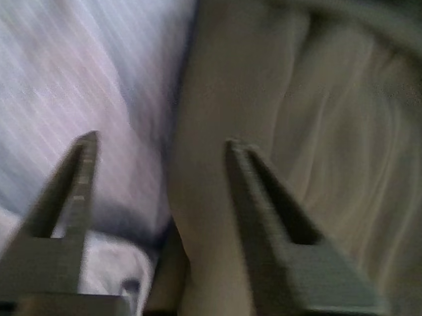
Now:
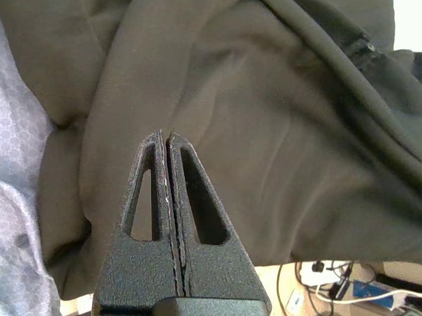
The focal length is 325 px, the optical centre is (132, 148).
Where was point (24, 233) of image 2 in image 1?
[139, 282]
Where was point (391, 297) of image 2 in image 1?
out of view
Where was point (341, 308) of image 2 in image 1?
out of view
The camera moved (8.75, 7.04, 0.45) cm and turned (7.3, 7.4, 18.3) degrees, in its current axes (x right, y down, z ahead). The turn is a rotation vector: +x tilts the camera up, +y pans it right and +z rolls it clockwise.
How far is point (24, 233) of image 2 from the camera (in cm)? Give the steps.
In image 1: (139, 282)
Lens distortion: small
With the camera's turn undone = (139, 282) rotated by (-7.3, -7.4, -18.3) degrees = (148, 329)
Shift in x = 148 - 24 = 124 px
Pixels from centre = 148 - 132 = 16 px
Depth = (focal length * move right - pixels from centre * move ahead) / shift = (325 * 8.75 - 16 * 0.45) / 124 = (2843.75 - 7.2) / 124 = 2836.55 / 124 = 22.9 cm
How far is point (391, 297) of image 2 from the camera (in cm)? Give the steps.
In image 1: out of view, so can't triangulate
Depth by eye: about 108.5 cm
